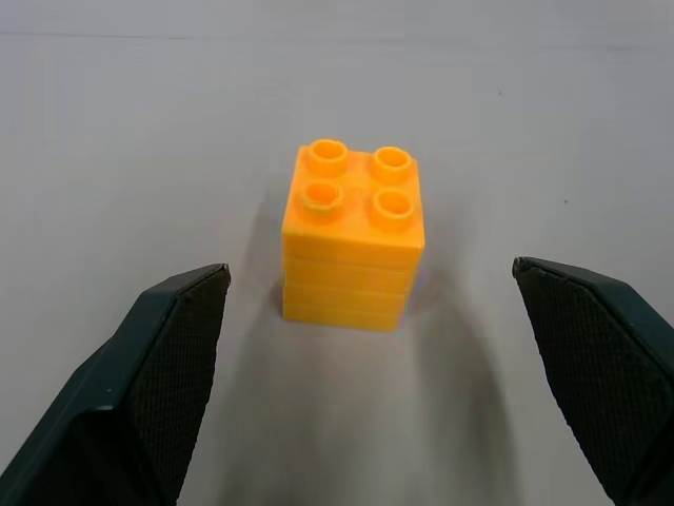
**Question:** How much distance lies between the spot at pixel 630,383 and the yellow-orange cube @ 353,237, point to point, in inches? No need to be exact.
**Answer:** about 2 in

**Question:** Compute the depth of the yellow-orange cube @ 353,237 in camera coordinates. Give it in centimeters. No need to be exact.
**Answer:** about 9 cm

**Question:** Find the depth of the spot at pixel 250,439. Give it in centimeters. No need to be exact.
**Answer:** about 9 cm

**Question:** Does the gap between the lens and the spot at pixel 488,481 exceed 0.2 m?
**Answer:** no

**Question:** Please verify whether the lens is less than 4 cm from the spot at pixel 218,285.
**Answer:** no

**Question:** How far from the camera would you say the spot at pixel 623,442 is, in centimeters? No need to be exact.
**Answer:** about 6 cm

